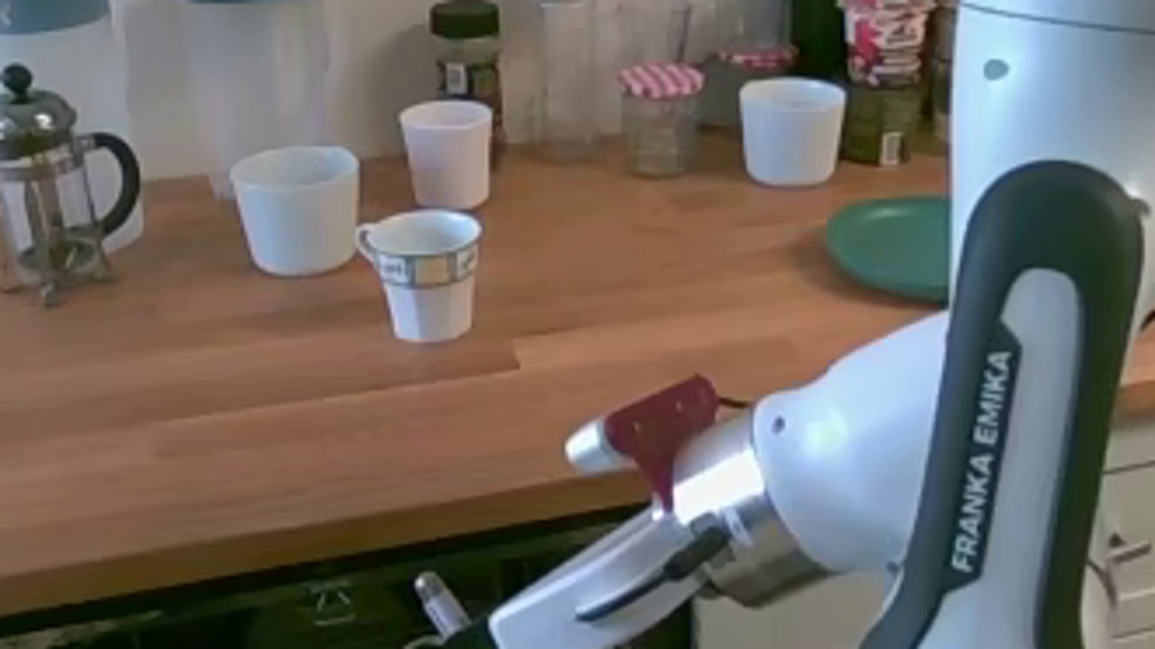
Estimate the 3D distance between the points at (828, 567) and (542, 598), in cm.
12.5
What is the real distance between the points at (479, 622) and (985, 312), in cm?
33.6
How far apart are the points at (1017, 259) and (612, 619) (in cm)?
22.7
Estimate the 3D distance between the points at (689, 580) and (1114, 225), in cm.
24.6
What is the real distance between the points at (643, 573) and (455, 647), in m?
0.186
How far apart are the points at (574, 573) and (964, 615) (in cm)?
16.6
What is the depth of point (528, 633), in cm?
59.2
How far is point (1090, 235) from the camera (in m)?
0.480
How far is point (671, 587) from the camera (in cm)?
59.8
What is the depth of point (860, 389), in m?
0.587
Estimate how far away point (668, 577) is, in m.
0.574
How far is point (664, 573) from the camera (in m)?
0.573
